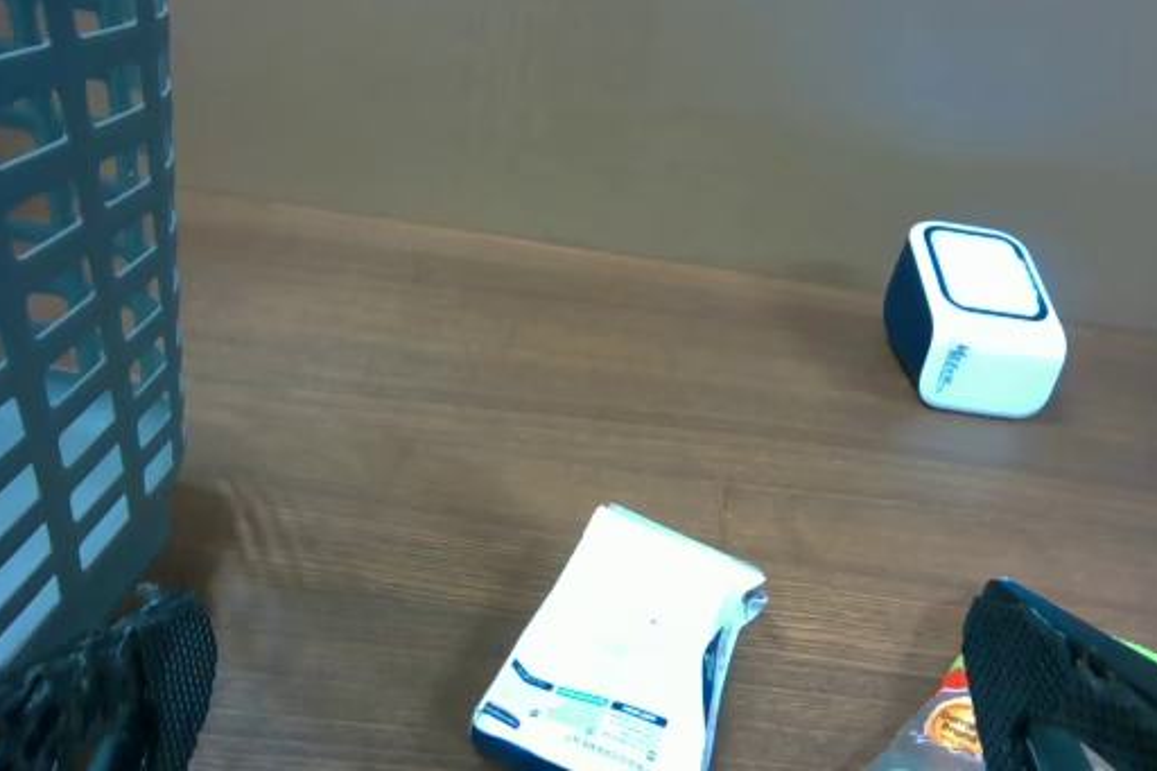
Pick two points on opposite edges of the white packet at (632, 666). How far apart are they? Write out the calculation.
Real size ≈ 7.2 cm
Edges: (532, 621), (718, 705)
Size in the image = √((718 − 532)² + (705 − 621)²) = 204 px
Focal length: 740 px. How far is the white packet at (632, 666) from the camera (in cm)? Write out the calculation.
Depth = focal length × real size ÷ size in the image = 740 × 7.2 ÷ 204 = 26.1 cm
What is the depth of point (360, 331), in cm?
47.2
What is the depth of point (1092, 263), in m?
0.598
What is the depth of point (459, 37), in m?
0.544
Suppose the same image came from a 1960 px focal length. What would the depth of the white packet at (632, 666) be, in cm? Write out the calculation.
Depth = focal length × real size ÷ size in the image = 1960 × 7.2 ÷ 204 = 69.2 cm
